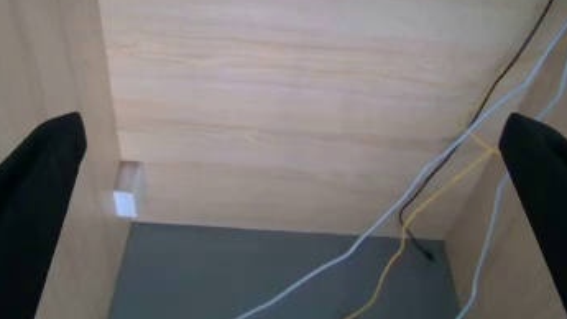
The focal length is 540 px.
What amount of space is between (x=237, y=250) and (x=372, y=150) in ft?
1.297

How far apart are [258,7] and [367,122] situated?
329 mm

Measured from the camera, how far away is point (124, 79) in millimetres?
978

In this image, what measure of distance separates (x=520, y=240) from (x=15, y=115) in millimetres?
880

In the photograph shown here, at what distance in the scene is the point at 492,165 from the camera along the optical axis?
3.766 ft

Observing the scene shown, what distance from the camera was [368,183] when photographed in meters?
1.209

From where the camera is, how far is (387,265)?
4.247ft

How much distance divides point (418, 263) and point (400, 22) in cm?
61.9

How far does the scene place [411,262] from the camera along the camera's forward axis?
1.304m

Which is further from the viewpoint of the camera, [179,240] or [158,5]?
[179,240]

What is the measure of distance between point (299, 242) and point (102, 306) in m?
0.465

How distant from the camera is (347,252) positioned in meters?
1.299

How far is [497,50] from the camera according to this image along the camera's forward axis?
0.967 m

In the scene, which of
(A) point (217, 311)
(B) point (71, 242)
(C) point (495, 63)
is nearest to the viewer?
(B) point (71, 242)

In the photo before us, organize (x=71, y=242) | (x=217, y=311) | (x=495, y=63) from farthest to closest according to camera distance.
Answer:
(x=217, y=311)
(x=495, y=63)
(x=71, y=242)

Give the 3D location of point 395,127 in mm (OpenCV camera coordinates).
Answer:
(221, -62, 1094)

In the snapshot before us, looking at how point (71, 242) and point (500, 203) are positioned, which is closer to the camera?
point (71, 242)

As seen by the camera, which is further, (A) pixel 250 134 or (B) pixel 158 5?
(A) pixel 250 134

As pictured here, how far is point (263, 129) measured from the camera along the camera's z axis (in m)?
1.085

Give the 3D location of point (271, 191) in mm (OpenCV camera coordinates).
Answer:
(-23, 72, 1222)

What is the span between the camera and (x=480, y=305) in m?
1.169

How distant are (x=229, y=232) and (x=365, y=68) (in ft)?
1.762

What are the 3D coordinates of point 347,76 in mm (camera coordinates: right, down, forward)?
(117, -149, 1000)
